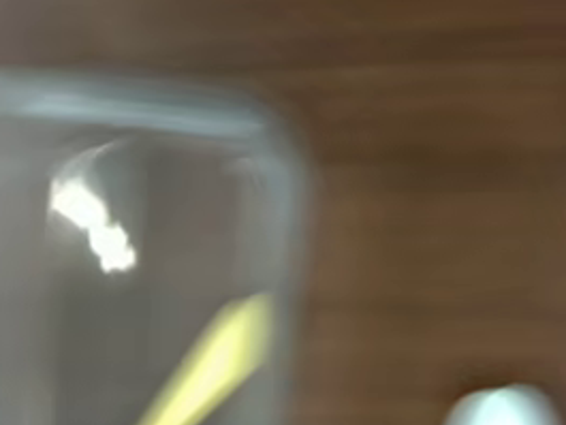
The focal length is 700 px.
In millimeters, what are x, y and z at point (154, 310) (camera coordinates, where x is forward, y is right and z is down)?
(306, -57, 44)

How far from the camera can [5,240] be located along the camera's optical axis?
0.32m

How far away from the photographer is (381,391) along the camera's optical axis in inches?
11.41

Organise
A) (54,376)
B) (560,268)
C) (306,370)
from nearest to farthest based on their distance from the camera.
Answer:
(560,268)
(306,370)
(54,376)

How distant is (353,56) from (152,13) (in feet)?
0.29

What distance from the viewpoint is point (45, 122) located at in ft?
1.02

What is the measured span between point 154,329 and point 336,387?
3.30 inches

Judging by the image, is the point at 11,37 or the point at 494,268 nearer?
the point at 494,268

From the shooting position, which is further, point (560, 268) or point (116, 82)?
point (116, 82)

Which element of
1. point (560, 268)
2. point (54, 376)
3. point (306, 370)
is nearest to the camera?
point (560, 268)

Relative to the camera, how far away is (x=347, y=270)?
0.951 feet

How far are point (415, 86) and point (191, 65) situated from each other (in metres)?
0.09

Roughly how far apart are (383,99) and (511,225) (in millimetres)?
71

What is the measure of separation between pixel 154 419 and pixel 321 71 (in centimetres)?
16.8

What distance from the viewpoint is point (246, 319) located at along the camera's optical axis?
297mm

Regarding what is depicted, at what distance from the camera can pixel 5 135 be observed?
12.43 inches

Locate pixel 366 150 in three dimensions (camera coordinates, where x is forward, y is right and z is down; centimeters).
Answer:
(28.6, 3.3, -2.5)

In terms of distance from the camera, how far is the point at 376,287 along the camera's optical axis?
0.29 meters

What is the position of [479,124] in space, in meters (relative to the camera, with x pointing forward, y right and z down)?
(0.277, 0.076, -0.034)

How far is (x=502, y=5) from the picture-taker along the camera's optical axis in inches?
10.73

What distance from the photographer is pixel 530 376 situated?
27.8cm

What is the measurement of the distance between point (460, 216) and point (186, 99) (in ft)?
0.41

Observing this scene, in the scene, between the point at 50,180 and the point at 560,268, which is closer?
the point at 560,268
